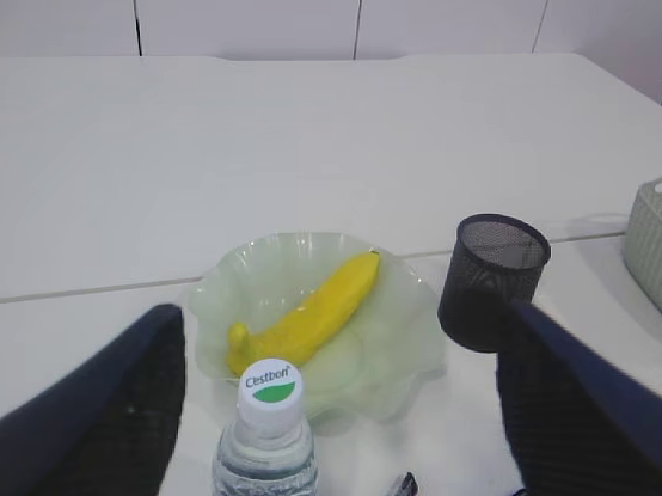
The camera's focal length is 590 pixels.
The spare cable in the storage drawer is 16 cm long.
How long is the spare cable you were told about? 16 cm
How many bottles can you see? I can see one bottle.
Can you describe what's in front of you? I see a white surface with a pale green, wavy-edged bowl holding something yellow. A clear bottle stands in front of the bowl, and a black mesh cup is off to the right. Two dark, blurry gripper fingers reach in from the lower left and right.
Hey, how wide's the bottle cap near column 269, row 381? 0.031 m
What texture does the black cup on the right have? A fine mesh
